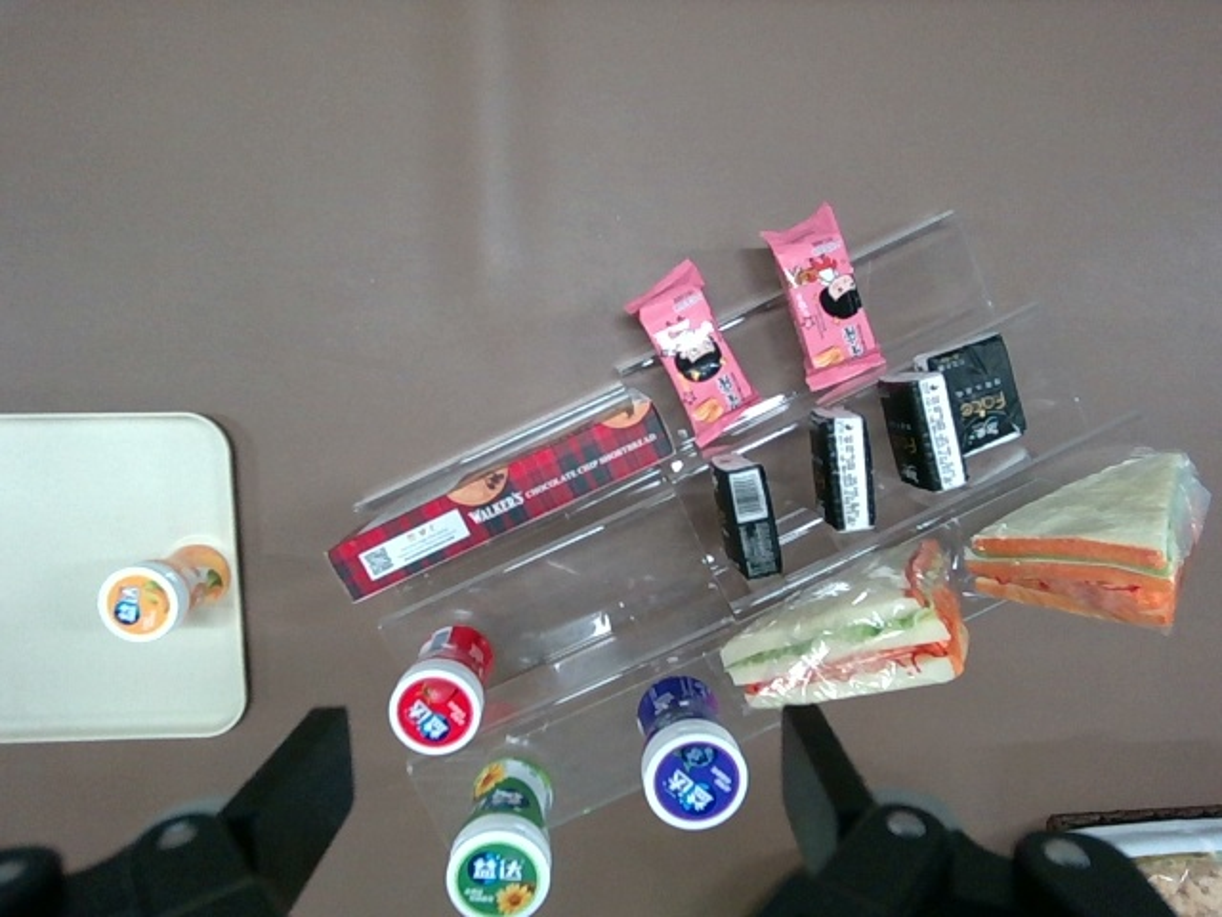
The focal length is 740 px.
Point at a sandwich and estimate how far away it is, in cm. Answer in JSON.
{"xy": [875, 629], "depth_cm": 37.3}
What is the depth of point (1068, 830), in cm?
63.5
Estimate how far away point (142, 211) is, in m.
0.562
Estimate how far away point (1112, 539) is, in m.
0.371
